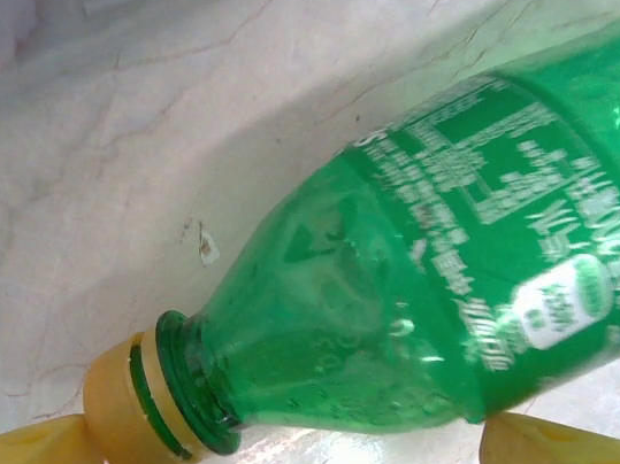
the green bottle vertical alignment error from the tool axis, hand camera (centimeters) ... 4.3 up
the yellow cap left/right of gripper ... left
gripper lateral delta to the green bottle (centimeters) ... 2.7 to the right
